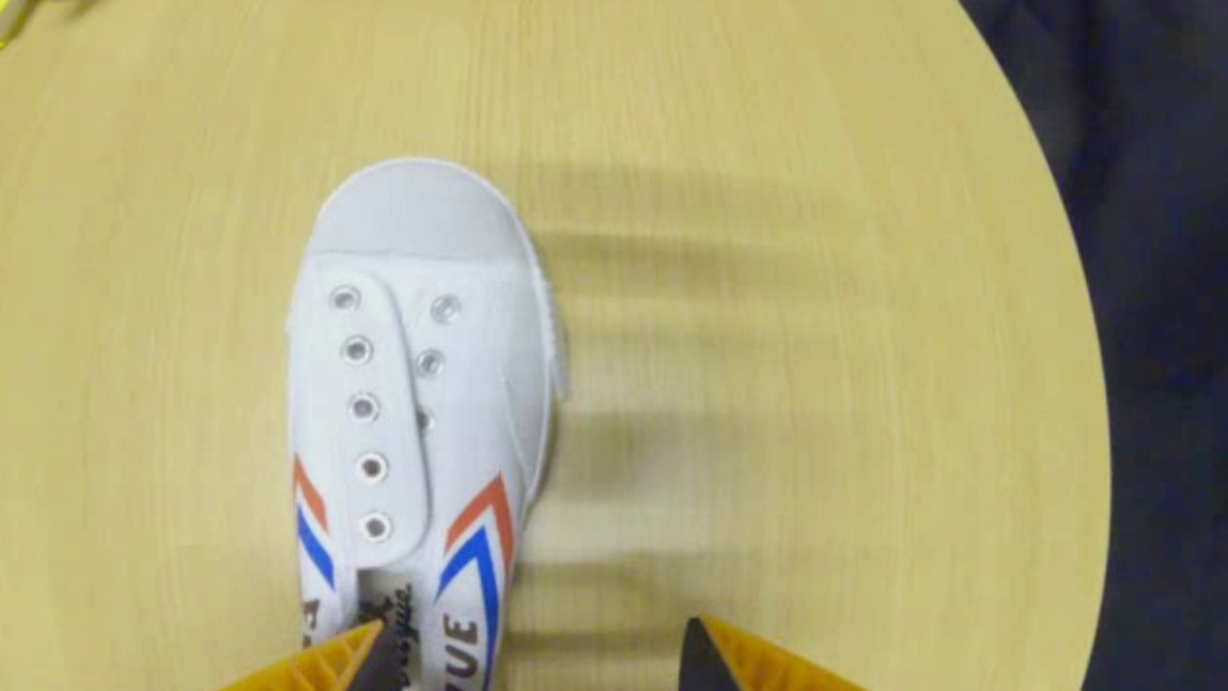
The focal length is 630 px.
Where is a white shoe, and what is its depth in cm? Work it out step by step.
Pixel: (420, 426)
Edges: (291, 507), (526, 507)
Apparent span = 526 - 291 = 235 px
Physical span: about 6.6 cm
Distance = focal length * physical span / apparent span = 630 * 6.6 / 235 = 17.7 cm
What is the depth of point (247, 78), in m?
0.23
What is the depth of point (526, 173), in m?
0.22
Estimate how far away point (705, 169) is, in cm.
22.3
